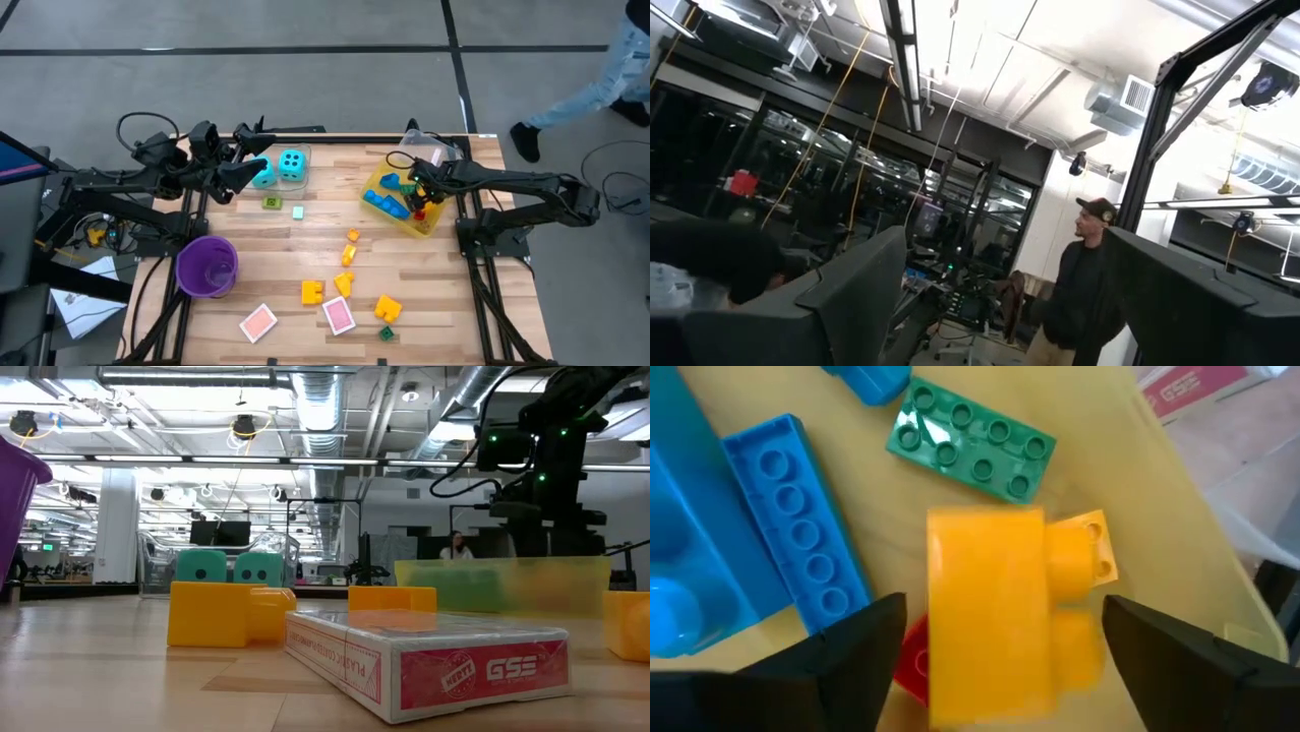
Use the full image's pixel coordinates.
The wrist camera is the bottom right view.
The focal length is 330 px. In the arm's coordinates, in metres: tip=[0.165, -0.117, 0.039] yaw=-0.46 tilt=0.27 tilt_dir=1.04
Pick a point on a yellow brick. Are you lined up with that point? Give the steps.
Yellow brick: at (999, 619)
Going straight down, the gripper lands at: (1007, 607)
Gap right in the image ≈ -0.004 m
Gap up in the image ≈ -0.002 m
Image right, in the arm's axes = (cos(yaw), sin(yaw)) = (cos(-0.46), sin(-0.46)) = (0.896, -0.444)
Image up, in the arm's axes = (-sin(yaw), cos(yaw)) = (0.444, 0.896)
Move = gap right × image right + gap up × image up = -0.004 × (0.896, -0.444) + (-0.002) × (0.444, 0.896) = (-0.004, 0.000) m
Target = tip + move = (0.165, -0.117) + (-0.004, 0.000) = (0.161, -0.117) m
Distance to move = √((-0.004)² + 0.000²) = 0.004 m
Lined up (within 0.02 m)? 0.004 < 0.02, so yes
